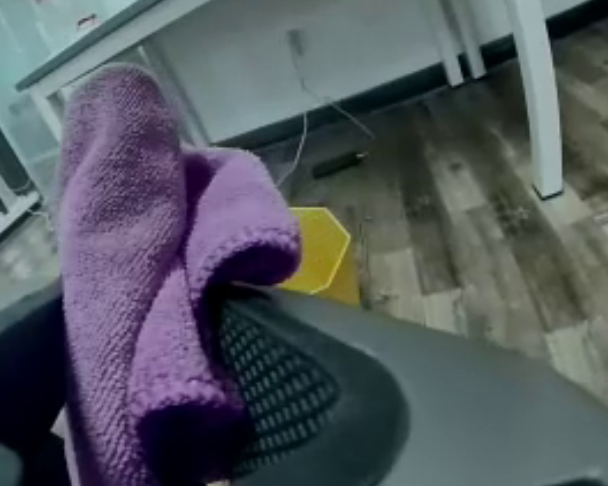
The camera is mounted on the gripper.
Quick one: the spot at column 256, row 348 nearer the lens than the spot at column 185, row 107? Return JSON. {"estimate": true}
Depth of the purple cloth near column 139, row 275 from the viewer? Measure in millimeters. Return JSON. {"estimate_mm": 82}
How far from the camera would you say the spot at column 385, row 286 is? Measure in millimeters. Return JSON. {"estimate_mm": 835}
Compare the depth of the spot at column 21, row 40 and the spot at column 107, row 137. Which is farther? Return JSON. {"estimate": "spot at column 21, row 40"}
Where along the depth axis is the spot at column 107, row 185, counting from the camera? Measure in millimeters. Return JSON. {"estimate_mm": 82}
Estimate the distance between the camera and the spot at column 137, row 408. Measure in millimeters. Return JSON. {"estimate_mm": 81}
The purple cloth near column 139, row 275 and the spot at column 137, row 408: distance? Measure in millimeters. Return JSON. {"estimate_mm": 33}
